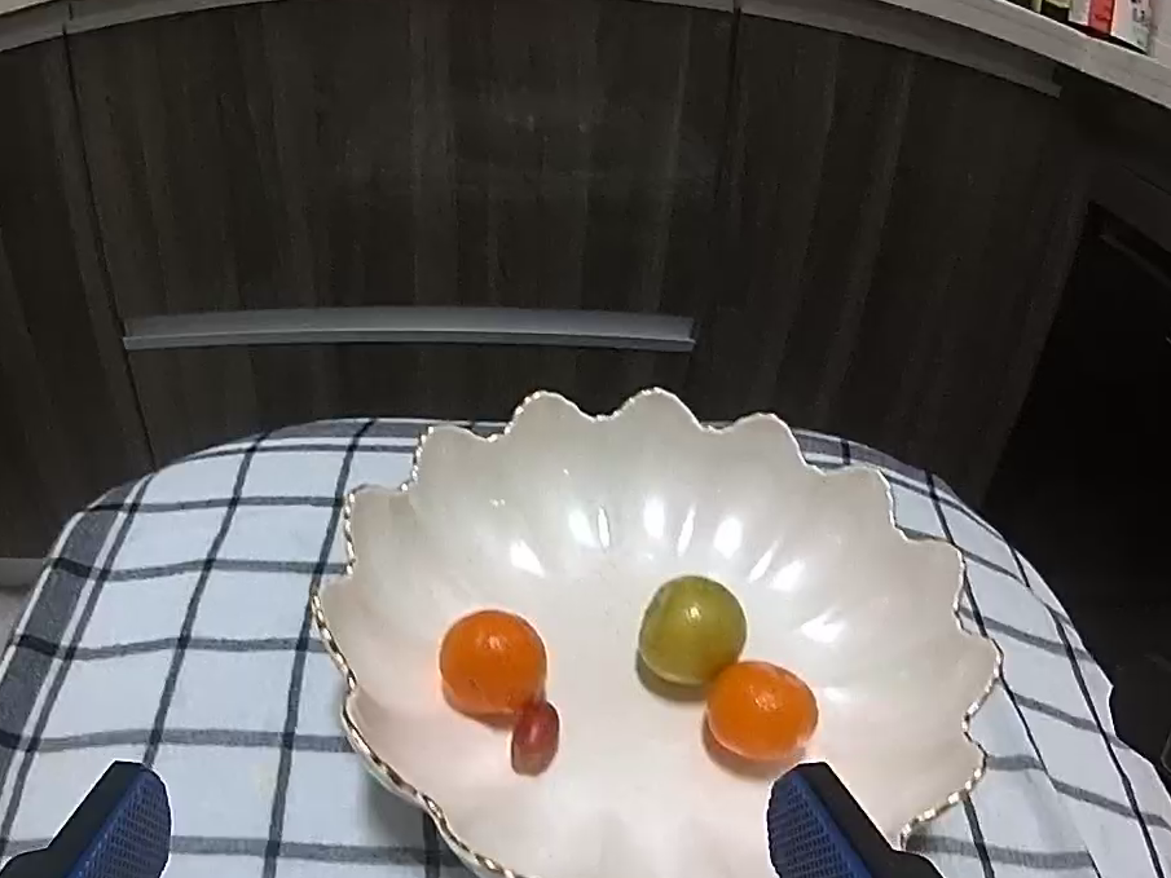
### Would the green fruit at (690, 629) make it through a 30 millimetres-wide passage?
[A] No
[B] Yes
A

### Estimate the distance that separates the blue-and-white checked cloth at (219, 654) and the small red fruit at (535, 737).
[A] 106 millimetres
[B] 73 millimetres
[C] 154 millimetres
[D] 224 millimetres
C

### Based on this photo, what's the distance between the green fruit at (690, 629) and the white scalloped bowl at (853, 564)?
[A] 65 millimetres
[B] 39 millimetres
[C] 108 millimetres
C

